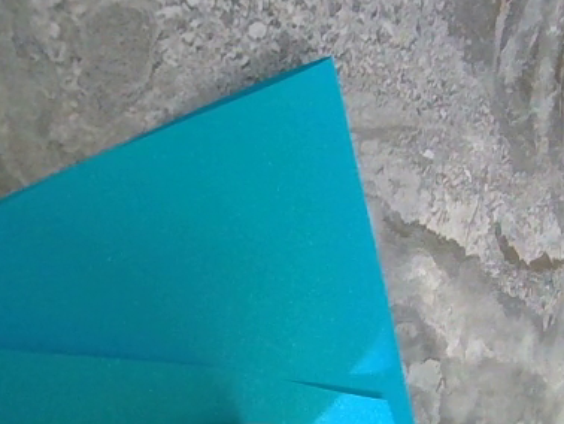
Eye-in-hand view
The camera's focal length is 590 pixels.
Operator: Estimate depth: the paper at 161,284. (in millimetres) Leave out the unit.
Robot: 82
Operator: how far away is point 96,8 from the camera in this shot
(in millimetres) Leave out the unit.
Robot: 72
Operator: What distance separates point 96,8 from point 293,172? (in millimetres) Leave out the unit.
Robot: 39
Operator: Check if point 530,102 is closer to camera than point 158,391. Yes or no?
Robot: No.
Operator: what is distance of point 548,223 to the camera
(in millimetres) Leave out the unit.
Robot: 160
